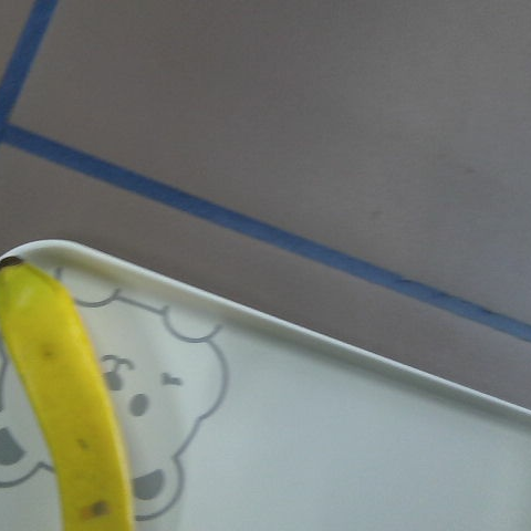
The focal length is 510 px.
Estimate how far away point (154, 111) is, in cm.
26.0
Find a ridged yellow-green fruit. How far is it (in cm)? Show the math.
Location: (45, 337)
Edges: (32, 405), (104, 382)
Size in the image = √((104 − 32)² + (405 − 382)²) = 76 px
True size ≈ 2.9 cm
Depth = focal length × true size ÷ size in the image = 510 × 2.9 ÷ 76 = 19.5 cm
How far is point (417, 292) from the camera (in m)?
0.295
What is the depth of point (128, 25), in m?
0.260
